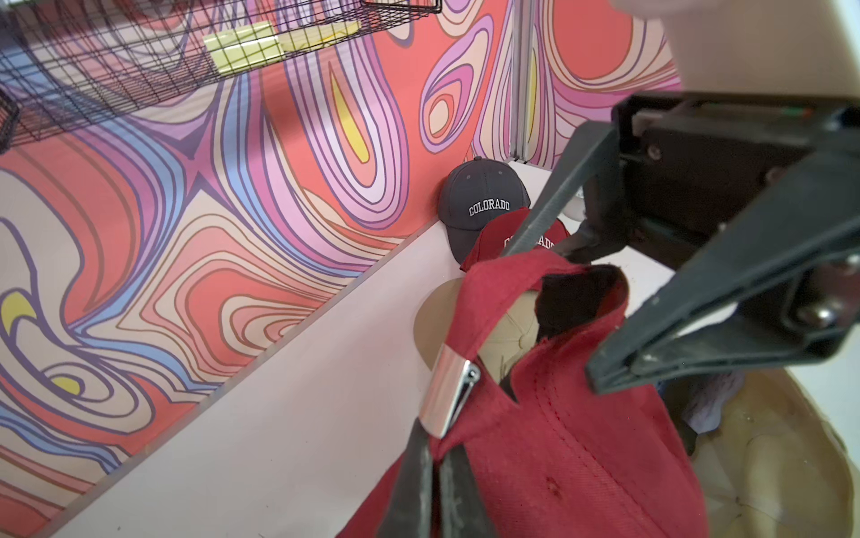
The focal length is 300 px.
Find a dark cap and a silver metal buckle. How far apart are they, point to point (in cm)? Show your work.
Dark cap: pixel (482, 189), depth ≈ 57.8 cm
Silver metal buckle: pixel (455, 378), depth ≈ 8.4 cm
Gap in the image plane ≈ 18.8 cm
Depth gap = 57.8 - 8.4 = 49.4 cm
Distance = sqrt(gap in the image plane^2 + depth gap^2) = sqrt(18.8^2 + 49.4^2) = 52.9 cm
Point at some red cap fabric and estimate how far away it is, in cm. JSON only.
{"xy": [503, 227], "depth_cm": 49.5}
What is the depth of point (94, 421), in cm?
39.2
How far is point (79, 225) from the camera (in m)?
0.324
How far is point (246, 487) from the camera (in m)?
0.376
